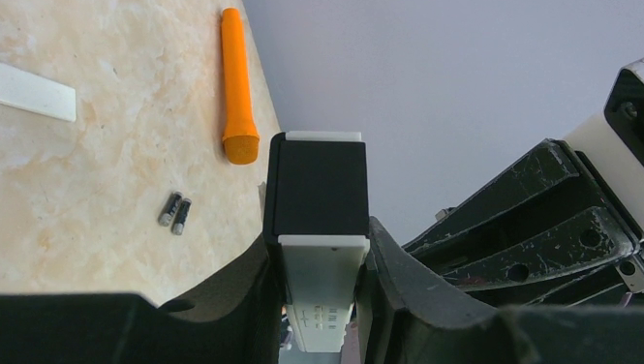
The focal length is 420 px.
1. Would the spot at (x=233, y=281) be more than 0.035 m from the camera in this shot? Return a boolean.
True
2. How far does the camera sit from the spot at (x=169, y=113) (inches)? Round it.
Roughly 18 in from the viewpoint.
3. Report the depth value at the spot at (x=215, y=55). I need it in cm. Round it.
Around 58 cm.
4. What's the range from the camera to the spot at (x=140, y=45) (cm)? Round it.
The depth is 43 cm.
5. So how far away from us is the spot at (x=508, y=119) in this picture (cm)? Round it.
Roughly 76 cm from the viewpoint.
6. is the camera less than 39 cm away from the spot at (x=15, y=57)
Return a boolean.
True
